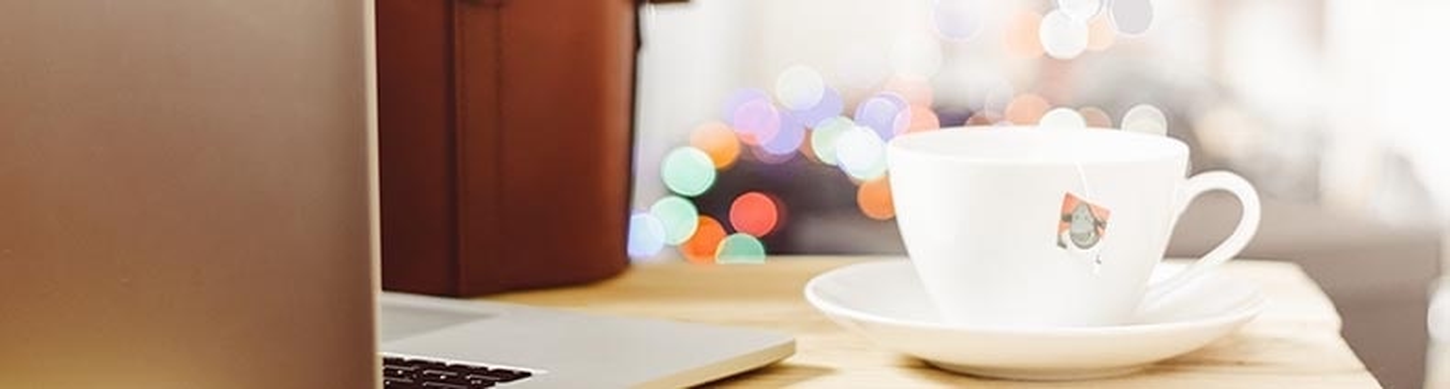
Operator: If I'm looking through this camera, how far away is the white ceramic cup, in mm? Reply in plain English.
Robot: 1022 millimetres or so.
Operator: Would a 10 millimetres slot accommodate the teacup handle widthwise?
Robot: no
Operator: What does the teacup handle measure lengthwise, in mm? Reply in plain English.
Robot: Roughly 55 millimetres.
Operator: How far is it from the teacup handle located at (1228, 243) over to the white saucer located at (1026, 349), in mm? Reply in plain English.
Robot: My estimate is 121 millimetres.
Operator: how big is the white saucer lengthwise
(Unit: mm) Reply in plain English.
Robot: About 147 millimetres.
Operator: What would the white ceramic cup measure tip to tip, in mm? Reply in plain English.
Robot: 118 millimetres or so.
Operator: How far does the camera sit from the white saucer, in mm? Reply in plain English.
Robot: Approximately 1005 millimetres.
